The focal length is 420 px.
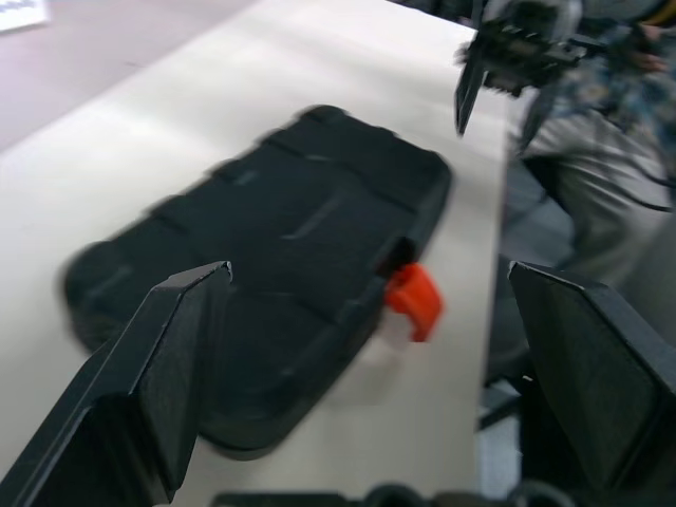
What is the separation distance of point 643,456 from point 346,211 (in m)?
0.201

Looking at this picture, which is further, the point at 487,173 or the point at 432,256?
the point at 487,173

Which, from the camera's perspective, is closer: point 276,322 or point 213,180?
point 276,322

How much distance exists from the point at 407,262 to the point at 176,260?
0.128m

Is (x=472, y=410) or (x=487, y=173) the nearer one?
(x=472, y=410)

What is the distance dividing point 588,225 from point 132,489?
1107 mm

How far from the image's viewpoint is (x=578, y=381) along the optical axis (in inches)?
3.00

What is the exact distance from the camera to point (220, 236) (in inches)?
8.94

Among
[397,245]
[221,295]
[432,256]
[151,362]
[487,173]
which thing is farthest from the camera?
[487,173]

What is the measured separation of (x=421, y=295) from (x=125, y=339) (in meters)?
0.189

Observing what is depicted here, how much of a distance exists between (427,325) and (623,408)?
17.2 centimetres

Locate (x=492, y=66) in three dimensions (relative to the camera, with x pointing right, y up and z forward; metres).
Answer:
(0.122, 0.150, 0.323)

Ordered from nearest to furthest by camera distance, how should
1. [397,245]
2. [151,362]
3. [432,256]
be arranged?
[151,362] < [397,245] < [432,256]

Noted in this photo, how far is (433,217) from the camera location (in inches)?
10.89

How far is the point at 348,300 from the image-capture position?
0.208 m

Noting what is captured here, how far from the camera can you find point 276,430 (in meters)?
0.184

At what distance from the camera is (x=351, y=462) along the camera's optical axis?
0.210 metres

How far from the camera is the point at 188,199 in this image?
244mm

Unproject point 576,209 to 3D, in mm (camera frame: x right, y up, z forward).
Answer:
(585, 115, 1008)

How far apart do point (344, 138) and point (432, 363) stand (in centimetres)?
16.8

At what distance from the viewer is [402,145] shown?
308mm

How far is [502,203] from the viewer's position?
37.3 cm

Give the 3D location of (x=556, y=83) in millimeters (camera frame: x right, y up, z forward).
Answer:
(167, 131, 313)
